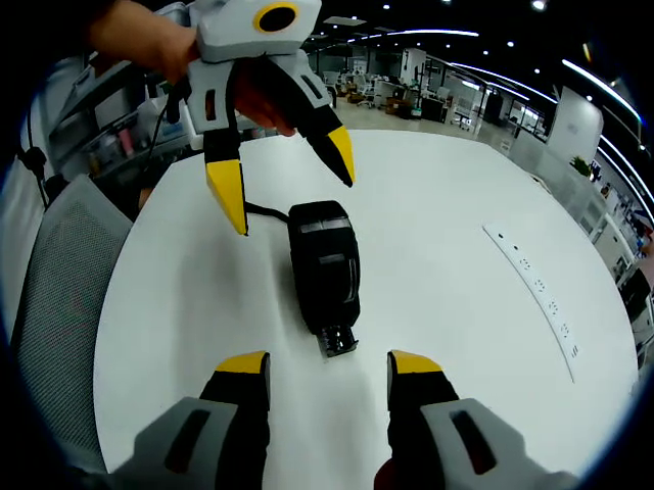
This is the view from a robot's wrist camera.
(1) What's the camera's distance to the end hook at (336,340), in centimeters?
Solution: 15.5
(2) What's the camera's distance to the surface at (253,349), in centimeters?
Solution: 16.0
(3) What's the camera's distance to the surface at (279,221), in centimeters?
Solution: 26.9
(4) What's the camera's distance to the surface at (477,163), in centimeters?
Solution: 47.5
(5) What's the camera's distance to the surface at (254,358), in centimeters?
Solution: 9.2
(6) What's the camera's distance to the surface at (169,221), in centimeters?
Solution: 27.0
